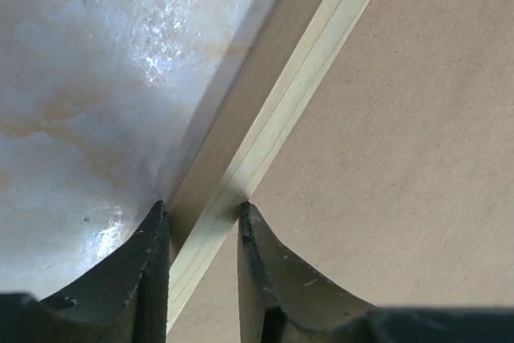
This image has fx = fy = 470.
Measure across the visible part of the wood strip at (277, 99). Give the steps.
True span ≈ 2.1 cm
Endpoints: (237, 76), (299, 113)
Span in the image = √((299 − 237)² + (113 − 76)²) = 72 px
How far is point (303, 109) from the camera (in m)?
0.147
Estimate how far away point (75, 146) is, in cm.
12.4
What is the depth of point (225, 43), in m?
0.127
